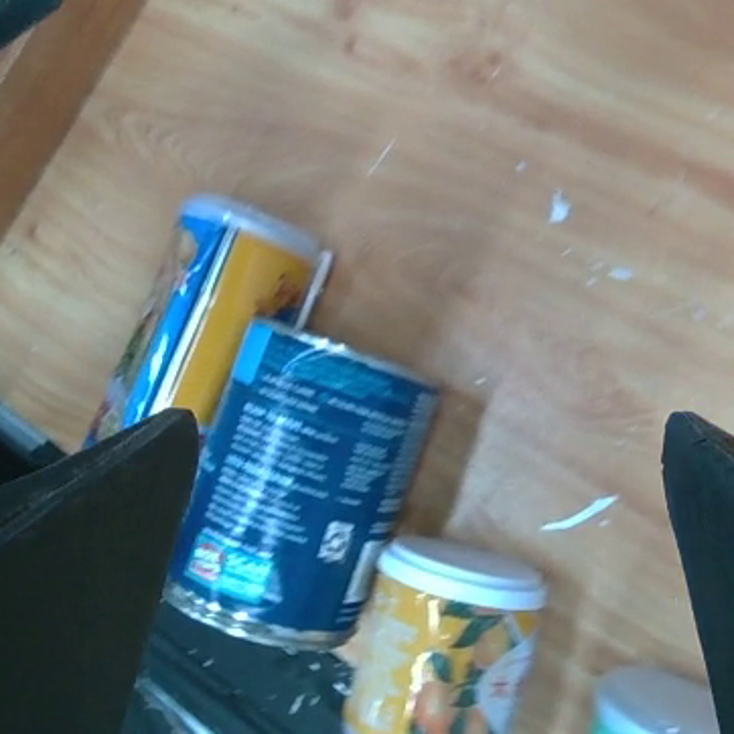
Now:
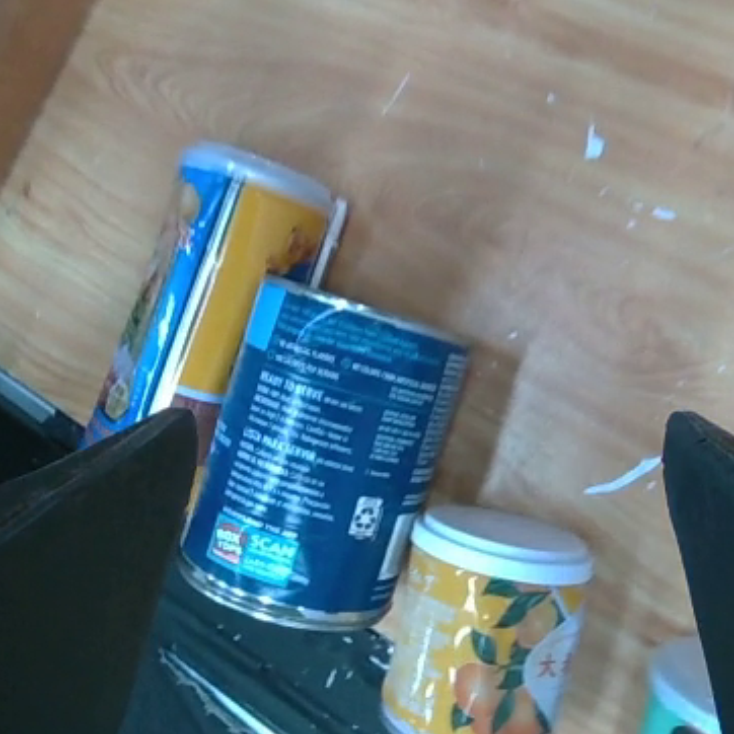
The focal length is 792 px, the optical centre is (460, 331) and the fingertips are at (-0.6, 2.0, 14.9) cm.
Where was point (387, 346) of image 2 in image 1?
[362, 384]
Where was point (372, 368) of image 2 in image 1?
[347, 403]
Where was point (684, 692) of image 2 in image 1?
[624, 711]
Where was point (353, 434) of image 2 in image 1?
[328, 463]
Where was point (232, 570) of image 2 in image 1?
[209, 588]
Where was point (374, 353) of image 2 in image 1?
[349, 390]
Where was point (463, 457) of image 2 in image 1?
[430, 492]
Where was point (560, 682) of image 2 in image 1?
[512, 703]
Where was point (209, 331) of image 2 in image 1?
[199, 366]
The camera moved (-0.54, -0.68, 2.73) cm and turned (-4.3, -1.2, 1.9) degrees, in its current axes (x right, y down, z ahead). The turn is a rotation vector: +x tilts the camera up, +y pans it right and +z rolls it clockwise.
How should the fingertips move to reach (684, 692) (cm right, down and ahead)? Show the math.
Same point in image 1: (624, 711)
Lens distortion: small
With the camera's turn undone = (624, 711) rotated by (4.3, 1.2, -1.9) degrees = (647, 636)
Shift in y = 636 - 692 = -56 px
Pixels from centre = 636 - 331 = 305 px
Depth = (focal length * move down - pixels from centre * move ahead) / shift = (792 * (-0.68) - 305 * 2.73) / (-56) = (-538.56 - 832.65) / (-56) = -1371.21 / (-56) = 24.5 cm
Right of the camera ≈ 7.0 cm
Down from the camera ≈ 11.3 cm
Offset = (right, down, depth) - fingertips = (7.0, 11.3, 24.5) - (-0.6, 2.0, 14.9) = (7.6, 9.3, 9.6) cm
Between the fingers? no
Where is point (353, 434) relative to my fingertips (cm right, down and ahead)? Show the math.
Same point in image 1: (328, 463)
Lens distortion: small
With the camera's turn undone = (328, 463) rotated by (4.3, 1.2, -1.9) degrees = (350, 406)
Shift in y = 406 - 434 = -28 px
Pixels from centre = 406 - 331 = 75 px
Depth = (focal length * move down - pixels from centre * move ahead) / shift = (792 * (-0.68) - 75 * 2.73) / (-28) = (-538.56 - 204.75) / (-28) = -743.31 / (-28) = 26.5 cm
Right of the camera = (x - centre x) * depth / focal length = (353 - 460) * 26.5 / 792 = -3.6 cm
Down from the camera = (y - centre y) * depth / focal length = (434 - 331) * 26.5 / 792 = 3.4 cm
Offset = (right, down, depth) - fingertips = (-3.6, 3.4, 26.5) - (-0.6, 2.0, 14.9) = (-3.0, 1.4, 11.6) cm
Between the fingers? no
